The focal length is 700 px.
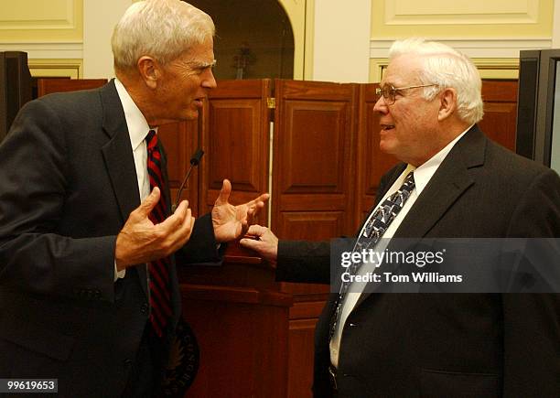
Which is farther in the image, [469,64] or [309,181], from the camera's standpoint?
[309,181]

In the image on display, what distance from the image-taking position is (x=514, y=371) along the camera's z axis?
165 centimetres

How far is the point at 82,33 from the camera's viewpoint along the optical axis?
4.84 metres

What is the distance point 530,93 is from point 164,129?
215cm

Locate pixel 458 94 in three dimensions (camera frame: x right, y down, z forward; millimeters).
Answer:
(486, -283, 1896)

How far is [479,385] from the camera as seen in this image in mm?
1693

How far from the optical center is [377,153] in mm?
4207

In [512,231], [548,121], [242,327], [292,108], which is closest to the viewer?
[512,231]

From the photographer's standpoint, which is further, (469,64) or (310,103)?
(310,103)

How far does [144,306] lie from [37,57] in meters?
3.70

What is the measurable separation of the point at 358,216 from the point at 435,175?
2449 mm

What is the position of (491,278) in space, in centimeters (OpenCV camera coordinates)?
(52, 19, 170)

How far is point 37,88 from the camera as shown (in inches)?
179

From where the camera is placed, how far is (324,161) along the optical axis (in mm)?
4191

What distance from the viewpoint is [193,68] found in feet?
6.13

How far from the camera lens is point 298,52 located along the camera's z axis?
15.2 feet

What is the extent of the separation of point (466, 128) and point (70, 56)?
3.64m

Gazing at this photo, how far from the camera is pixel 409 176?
2008 millimetres

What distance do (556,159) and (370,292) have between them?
5.40 feet

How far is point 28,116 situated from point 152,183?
1.15ft

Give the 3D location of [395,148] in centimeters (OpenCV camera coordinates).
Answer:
(33, -14, 199)

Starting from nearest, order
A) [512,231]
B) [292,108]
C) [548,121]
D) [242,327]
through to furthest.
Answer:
[512,231] → [242,327] → [548,121] → [292,108]
